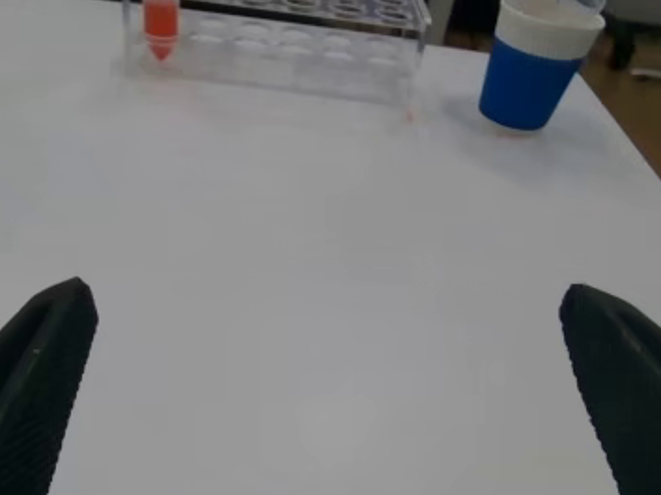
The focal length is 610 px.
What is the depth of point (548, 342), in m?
0.331
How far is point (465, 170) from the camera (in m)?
0.452
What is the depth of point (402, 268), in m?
0.361
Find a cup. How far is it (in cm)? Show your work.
Pixel: (546, 34)
Endpoints: (493, 47), (571, 78)
Apparent size = √((571 − 493)² + (78 − 47)²) = 84 px
Real size ≈ 6.4 cm
Depth = focal length × real size ÷ apparent size = 610 × 6.4 ÷ 84 = 46.5 cm
